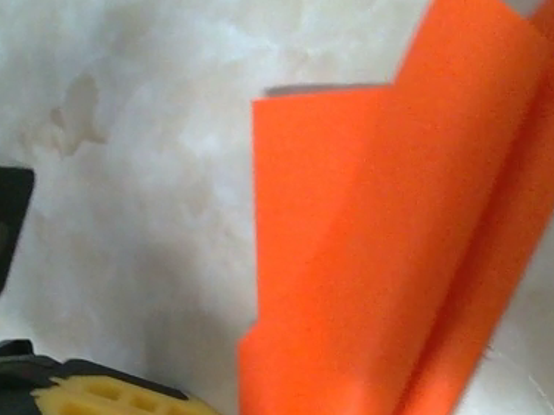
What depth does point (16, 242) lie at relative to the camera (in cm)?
16.3

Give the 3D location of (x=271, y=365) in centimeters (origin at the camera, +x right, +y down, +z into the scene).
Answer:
(-0.1, 3.9, 14.0)

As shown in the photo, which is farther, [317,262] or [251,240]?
[251,240]

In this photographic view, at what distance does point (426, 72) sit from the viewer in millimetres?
106

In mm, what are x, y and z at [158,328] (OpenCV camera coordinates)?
(-39, 40, 185)

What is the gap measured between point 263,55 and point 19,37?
154 mm

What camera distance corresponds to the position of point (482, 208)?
103 millimetres

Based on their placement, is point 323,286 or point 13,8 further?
point 13,8

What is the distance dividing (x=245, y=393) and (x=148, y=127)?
8.8 centimetres

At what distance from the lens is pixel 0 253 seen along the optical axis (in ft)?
0.511

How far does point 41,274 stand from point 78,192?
0.054 metres

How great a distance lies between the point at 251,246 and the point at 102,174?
80 mm

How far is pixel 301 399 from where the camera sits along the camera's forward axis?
130mm

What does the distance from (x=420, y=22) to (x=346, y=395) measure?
0.075 metres

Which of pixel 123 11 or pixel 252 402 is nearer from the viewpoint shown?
pixel 252 402

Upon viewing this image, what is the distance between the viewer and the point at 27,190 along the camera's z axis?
0.527ft

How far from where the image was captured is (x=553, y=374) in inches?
3.90

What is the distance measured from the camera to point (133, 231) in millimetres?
193

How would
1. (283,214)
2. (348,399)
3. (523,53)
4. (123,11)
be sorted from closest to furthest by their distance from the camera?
(523,53) < (348,399) < (283,214) < (123,11)

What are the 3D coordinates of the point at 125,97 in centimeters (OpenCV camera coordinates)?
(-4.9, -3.6, 19.1)

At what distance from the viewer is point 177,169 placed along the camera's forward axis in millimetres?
173

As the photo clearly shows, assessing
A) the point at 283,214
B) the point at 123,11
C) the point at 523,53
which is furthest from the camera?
the point at 123,11
